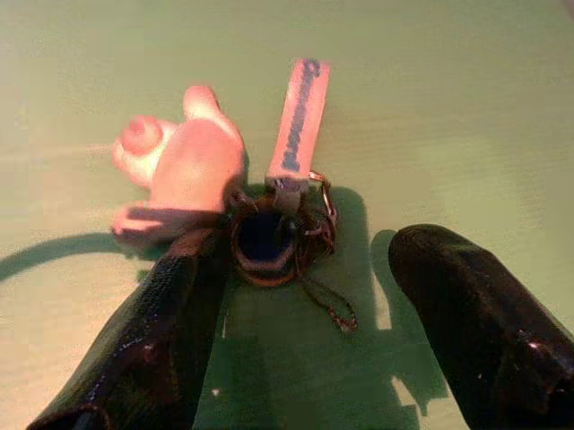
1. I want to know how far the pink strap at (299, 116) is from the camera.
11.8 cm
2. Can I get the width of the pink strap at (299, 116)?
1.2 cm
